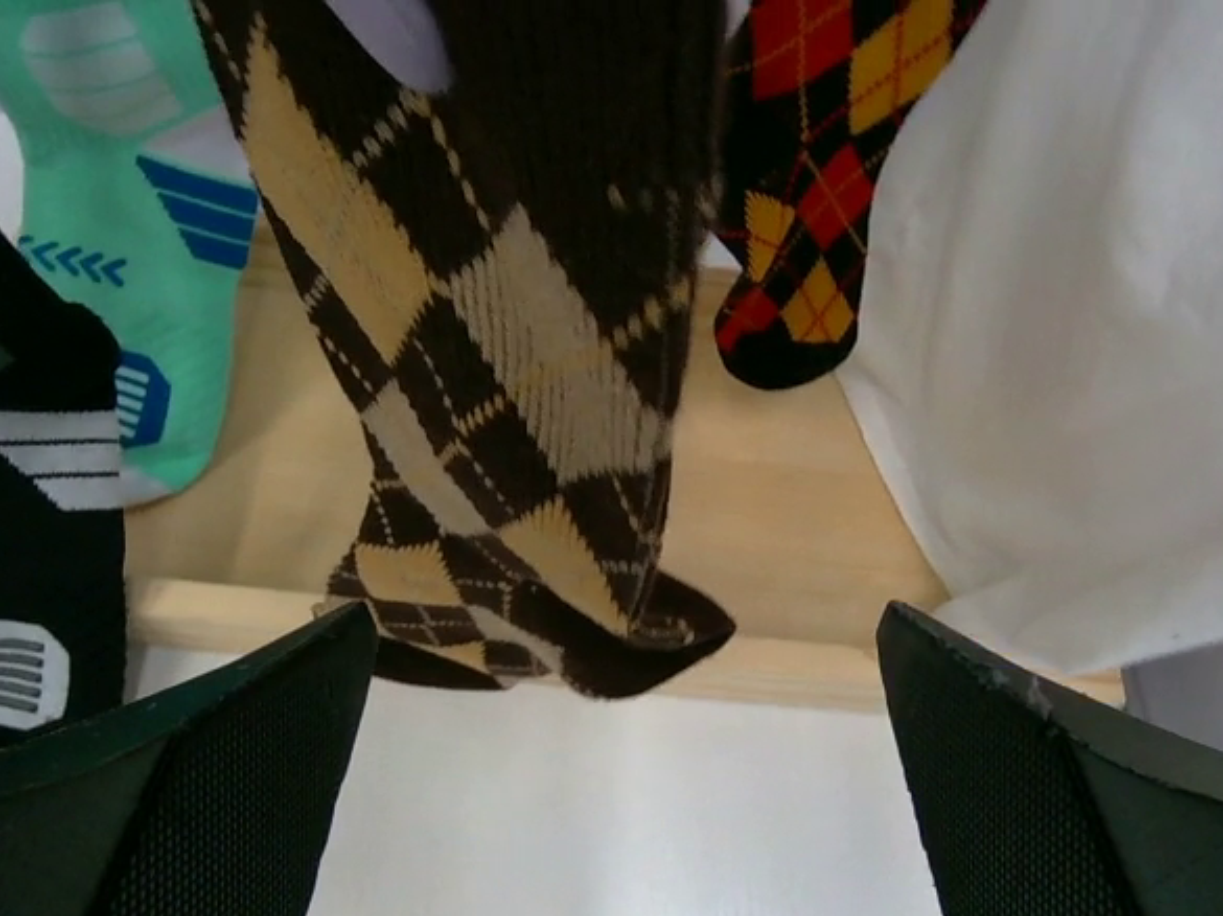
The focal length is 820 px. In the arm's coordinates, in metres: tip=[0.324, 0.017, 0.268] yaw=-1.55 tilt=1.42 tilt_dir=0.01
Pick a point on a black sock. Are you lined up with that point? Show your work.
Black sock: at (51, 647)
Where the gripper would land if it went straight down: (573, 844)
Offset right in the picture ≈ -0.216 m
Offset up in the picture ≈ 0.062 m
Picture right, in the arm's axes = (cos(yaw), sin(yaw)) = (cos(-1.55), sin(-1.55)) = (0.021, -1.000)
Picture up, in the arm's axes = (-sin(yaw), cos(yaw)) = (1.000, 0.021)
Move = offset right * picture right + offset up * picture up = -0.216 * (0.021, -1.000) + 0.062 * (1.000, 0.021) = (0.057, 0.217) m
Target = tip + move = (0.324, 0.017) + (0.057, 0.217) = (0.381, 0.234) m
Length of the move = sqrt(0.057^2 + 0.217^2) = 0.224 m
Lined up (within 0.02 m)? 0.224 >= 0.02, so no
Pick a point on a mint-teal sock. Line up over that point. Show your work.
Mint-teal sock: at (139, 210)
Where the gripper would land if it went straight down: (573, 844)
Offset right in the picture ≈ -0.206 m
Offset up in the picture ≈ 0.236 m
Picture right, in the arm's axes = (cos(yaw), sin(yaw)) = (cos(-1.55), sin(-1.55)) = (0.021, -1.000)
Picture up, in the arm's axes = (-sin(yaw), cos(yaw)) = (1.000, 0.021)
Move = offset right * picture right + offset up * picture up = -0.206 * (0.021, -1.000) + 0.236 * (1.000, 0.021) = (0.232, 0.211) m
Target = tip + move = (0.324, 0.017) + (0.232, 0.211) = (0.556, 0.228) m
Length of the move = sqrt(0.232^2 + 0.211^2) = 0.314 m
Lined up before the move (within 0.02 m)? 0.314 >= 0.02, so no
